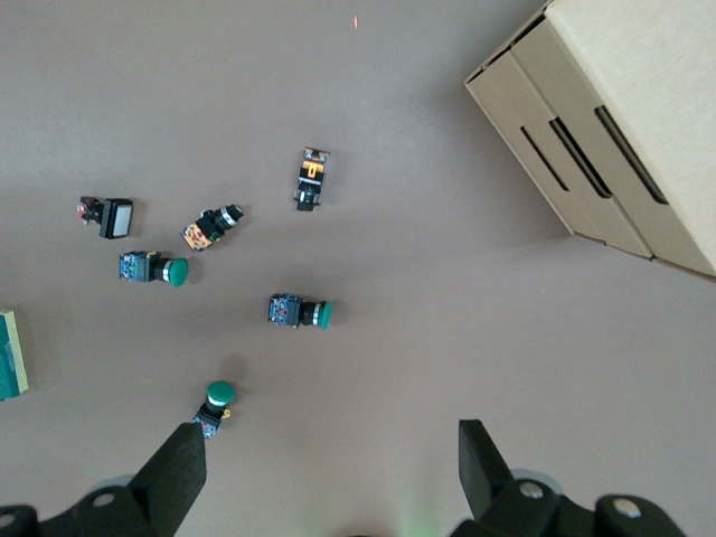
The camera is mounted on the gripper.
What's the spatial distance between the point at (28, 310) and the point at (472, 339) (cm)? Straight line: 61.6 centimetres.
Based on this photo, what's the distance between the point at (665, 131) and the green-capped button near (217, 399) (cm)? Just about 56.8 centimetres.
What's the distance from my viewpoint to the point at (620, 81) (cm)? About 28.3 centimetres from the camera.
